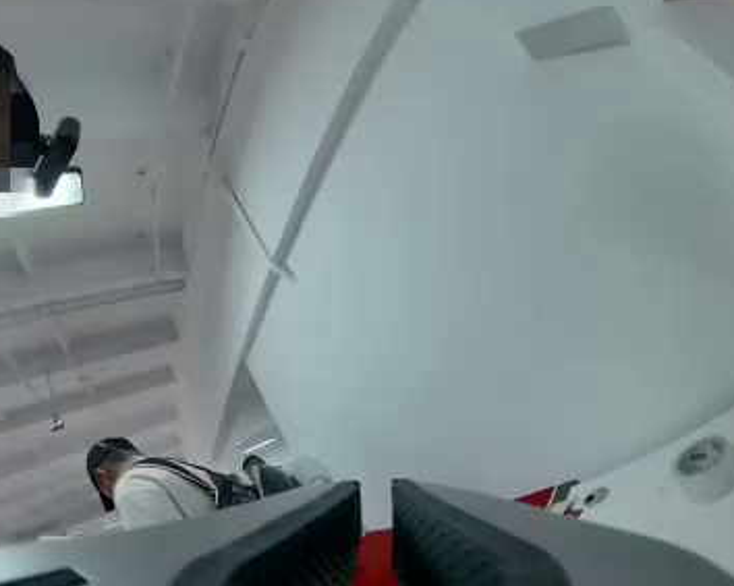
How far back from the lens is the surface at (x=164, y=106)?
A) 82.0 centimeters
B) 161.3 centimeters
B
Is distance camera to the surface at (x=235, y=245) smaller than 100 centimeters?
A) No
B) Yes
A
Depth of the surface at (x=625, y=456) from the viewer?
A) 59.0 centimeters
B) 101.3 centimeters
A
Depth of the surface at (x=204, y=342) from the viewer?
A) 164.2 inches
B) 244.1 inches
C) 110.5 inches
C
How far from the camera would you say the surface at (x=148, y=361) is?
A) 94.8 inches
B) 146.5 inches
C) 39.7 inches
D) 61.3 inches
B
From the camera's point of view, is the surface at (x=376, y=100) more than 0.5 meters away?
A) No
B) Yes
B
